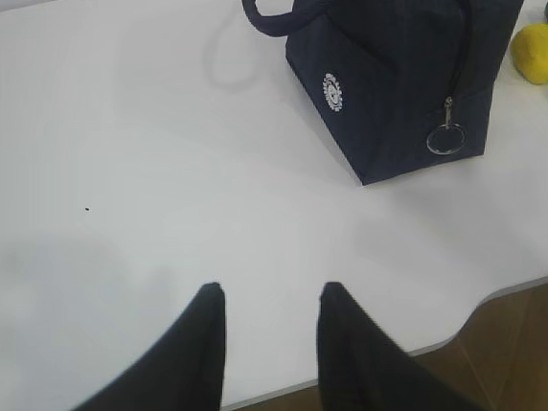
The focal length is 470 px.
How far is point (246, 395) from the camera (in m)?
0.332
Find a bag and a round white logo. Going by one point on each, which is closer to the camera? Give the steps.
Bag: at (394, 58), depth ≈ 33.7 cm
Round white logo: at (332, 92), depth ≈ 43.0 cm
Compare the depths: 33.7 < 43.0
Closer: bag
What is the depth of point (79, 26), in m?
0.623
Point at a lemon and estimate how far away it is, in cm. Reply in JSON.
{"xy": [539, 52], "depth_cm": 48.5}
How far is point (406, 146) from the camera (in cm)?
39.5
